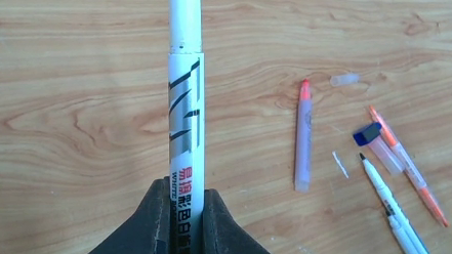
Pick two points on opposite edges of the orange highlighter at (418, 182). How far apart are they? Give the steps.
Real span ≈ 13.8 cm
Edge pixels: (370, 106), (447, 227)
Span in the image = √((447 - 370)² + (227 - 106)²) = 143 px
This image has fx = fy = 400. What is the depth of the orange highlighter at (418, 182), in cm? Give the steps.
Distance from the camera = focal length × real span / span in the image = 400 × 13.8 / 143 = 38.6 cm
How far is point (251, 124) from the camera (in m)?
0.32
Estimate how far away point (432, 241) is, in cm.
37.0
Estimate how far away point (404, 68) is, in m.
0.45
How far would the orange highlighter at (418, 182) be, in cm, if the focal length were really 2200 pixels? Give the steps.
Distance from the camera = focal length × real span / span in the image = 2200 × 13.8 / 143 = 212.3 cm
